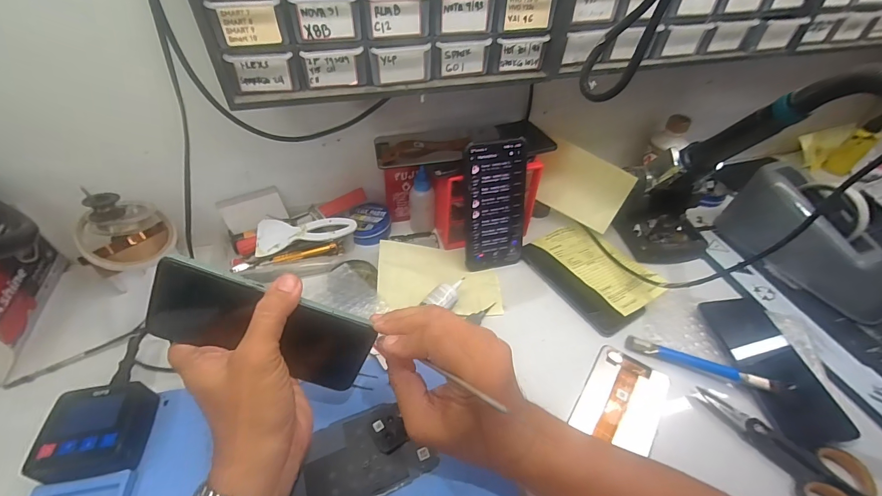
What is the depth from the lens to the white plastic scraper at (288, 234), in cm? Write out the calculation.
Edge pixels: (256, 233), (355, 230)
Actual size across the line of sight ≈ 13.0 cm
Apparent size = √((355 - 256)² + (233 - 230)²) = 99 px
Focal length ≈ 380 px
Depth = focal length × actual size / apparent size = 380 × 13.0 / 99 = 49.9 cm
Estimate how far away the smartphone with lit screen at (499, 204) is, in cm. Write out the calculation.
Edge pixels: (495, 140), (495, 267)
Actual size across the line of sight ≈ 15.7 cm
Apparent size = 267 - 140 = 127 px
Depth = focal length × actual size / apparent size = 380 × 15.7 / 127 = 47.0 cm
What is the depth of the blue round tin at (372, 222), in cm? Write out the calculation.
Edge pixels: (370, 202), (370, 246)
Actual size across the line of sight ≈ 6.3 cm
Apparent size = 246 - 202 = 44 px
Depth = focal length × actual size / apparent size = 380 × 6.3 / 44 = 54.4 cm
